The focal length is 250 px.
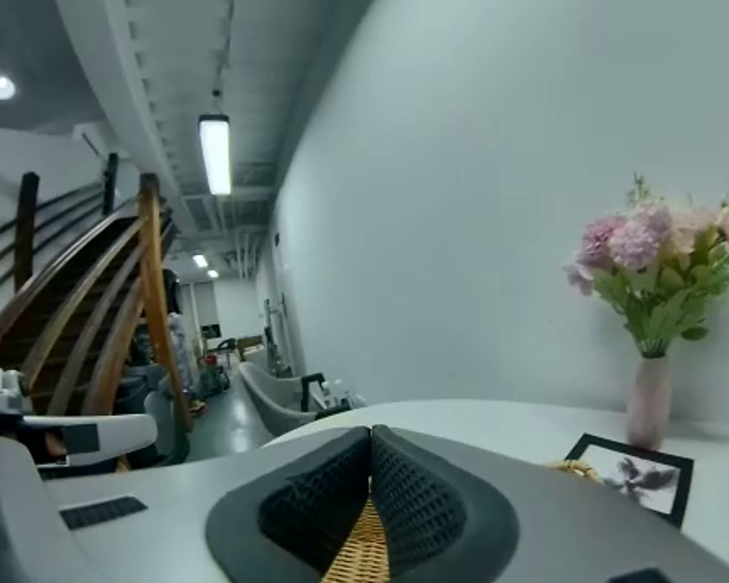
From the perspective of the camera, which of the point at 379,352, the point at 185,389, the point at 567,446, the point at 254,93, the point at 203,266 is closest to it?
the point at 567,446

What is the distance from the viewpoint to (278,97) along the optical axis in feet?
5.958

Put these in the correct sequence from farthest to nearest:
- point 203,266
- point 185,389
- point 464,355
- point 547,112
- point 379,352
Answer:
point 203,266, point 185,389, point 379,352, point 464,355, point 547,112

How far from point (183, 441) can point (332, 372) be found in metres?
1.375

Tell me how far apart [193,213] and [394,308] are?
3.775 meters

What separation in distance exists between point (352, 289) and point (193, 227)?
3.804 m

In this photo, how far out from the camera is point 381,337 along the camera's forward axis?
1.029m

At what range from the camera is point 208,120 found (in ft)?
4.800

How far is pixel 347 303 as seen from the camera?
1315 mm

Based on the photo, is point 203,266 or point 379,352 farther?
point 203,266

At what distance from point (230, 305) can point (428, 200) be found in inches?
180.95

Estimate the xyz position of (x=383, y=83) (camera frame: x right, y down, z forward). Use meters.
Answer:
(0.064, -0.758, 0.795)

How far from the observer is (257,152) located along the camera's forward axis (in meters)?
2.558

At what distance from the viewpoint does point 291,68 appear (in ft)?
5.036

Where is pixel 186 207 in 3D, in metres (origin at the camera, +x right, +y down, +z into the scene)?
(-2.392, -1.159, 3.012)

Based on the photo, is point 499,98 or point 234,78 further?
point 234,78

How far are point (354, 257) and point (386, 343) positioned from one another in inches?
16.74

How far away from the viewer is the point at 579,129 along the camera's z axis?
1.036ft

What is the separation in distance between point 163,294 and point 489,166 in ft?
8.918

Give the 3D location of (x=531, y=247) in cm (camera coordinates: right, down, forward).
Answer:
(32.1, -8.7, 44.0)

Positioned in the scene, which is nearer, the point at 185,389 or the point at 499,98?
the point at 499,98

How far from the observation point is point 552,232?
39.9 cm

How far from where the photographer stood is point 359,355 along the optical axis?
1.267 metres
